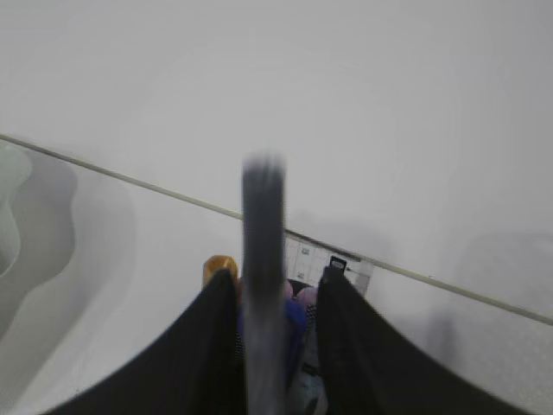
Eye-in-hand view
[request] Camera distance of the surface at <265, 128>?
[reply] 37.5 centimeters.
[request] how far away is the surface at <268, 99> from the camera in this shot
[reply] That's 39.9 centimeters.
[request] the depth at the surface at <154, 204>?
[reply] Roughly 32.4 centimeters.
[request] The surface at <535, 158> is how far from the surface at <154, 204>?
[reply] Roughly 30.5 centimeters in a straight line.
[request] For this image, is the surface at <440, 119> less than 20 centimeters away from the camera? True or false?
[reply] false
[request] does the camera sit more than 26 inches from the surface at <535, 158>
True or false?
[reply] false
